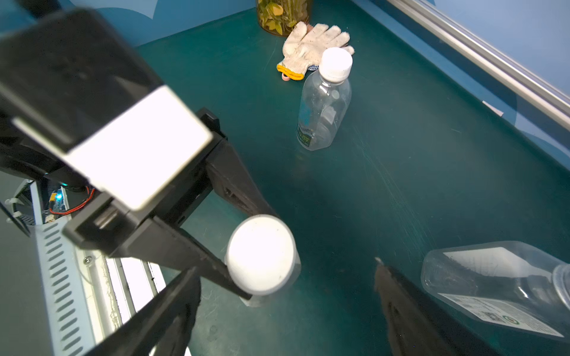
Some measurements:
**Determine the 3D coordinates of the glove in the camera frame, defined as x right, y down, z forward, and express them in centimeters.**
(4.9, -26.7, 47.5)

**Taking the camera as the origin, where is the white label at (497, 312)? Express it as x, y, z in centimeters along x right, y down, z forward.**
(23.8, 15.2, 22.3)

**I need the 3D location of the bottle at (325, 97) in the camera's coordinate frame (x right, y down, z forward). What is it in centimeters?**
(5.5, -8.9, 27.2)

